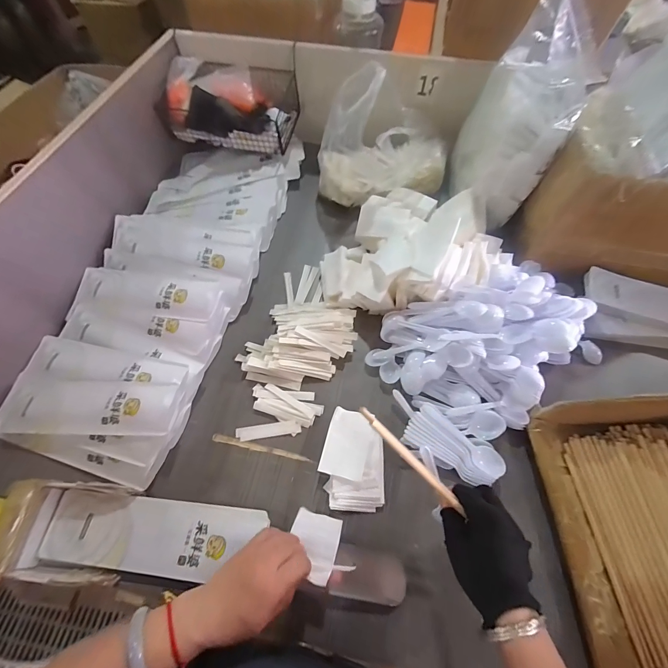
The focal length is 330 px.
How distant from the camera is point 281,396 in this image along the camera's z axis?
0.519 metres

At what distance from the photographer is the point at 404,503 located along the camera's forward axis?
44.6 centimetres

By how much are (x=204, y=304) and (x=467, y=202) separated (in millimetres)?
499

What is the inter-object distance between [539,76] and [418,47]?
0.406 m

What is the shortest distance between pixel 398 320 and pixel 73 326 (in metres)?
0.563

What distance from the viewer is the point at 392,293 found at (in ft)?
1.818

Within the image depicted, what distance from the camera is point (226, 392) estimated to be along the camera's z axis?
20.81 inches

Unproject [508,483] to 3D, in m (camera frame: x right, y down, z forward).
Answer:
(0.245, 0.211, 0.460)

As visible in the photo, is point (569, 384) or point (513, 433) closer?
point (513, 433)

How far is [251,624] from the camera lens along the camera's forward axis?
318mm

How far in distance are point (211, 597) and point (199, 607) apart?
0.043 ft

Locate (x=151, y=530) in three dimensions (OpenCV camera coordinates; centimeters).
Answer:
(-23.6, 25.4, 42.3)

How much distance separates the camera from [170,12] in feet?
4.951

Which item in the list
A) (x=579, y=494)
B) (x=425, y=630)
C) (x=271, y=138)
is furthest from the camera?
(x=271, y=138)

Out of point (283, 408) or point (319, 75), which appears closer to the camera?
point (283, 408)

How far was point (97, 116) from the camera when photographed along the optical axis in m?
0.561

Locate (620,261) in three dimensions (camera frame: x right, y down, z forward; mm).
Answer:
(491, -125, 559)

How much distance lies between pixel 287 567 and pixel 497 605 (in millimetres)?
205

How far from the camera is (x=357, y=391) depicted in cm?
52.5

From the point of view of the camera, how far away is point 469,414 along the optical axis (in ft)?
1.590

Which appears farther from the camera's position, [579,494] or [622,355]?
[622,355]

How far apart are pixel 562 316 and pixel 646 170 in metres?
0.219

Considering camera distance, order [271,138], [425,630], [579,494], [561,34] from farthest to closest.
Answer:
1. [271,138]
2. [561,34]
3. [579,494]
4. [425,630]
